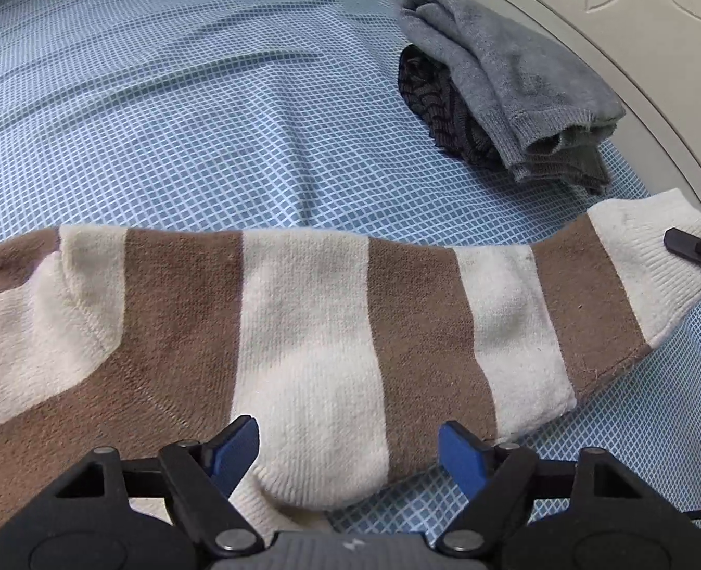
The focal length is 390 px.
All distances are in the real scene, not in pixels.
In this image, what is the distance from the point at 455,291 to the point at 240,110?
0.231 m

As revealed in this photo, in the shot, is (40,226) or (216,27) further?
(216,27)

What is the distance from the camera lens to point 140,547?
48 millimetres

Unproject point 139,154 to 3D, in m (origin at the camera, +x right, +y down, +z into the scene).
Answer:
(-0.160, -0.102, 0.254)

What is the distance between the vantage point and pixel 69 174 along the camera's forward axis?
0.757ft

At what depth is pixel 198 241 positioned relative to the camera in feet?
0.716

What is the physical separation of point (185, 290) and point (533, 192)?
0.362 metres

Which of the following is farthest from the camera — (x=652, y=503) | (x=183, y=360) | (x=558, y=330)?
(x=558, y=330)

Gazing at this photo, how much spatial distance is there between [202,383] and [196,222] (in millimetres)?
112

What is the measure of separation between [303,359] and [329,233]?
8.2cm

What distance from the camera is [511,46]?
303 millimetres

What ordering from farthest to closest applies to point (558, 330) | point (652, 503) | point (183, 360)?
1. point (558, 330)
2. point (183, 360)
3. point (652, 503)

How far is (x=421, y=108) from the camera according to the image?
0.368 meters

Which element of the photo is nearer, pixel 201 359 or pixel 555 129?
pixel 201 359

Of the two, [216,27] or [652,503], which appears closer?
[652,503]

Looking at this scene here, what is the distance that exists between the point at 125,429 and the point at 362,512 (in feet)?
0.456

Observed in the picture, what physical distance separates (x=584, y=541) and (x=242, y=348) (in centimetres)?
18.9

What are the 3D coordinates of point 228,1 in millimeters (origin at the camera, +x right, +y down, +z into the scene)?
(-152, -361, 377)

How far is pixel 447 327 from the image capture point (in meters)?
0.250

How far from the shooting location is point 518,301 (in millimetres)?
272

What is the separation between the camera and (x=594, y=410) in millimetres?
279

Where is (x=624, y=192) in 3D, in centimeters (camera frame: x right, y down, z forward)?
(42.5, -15.7, 48.8)

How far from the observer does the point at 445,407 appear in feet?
0.719
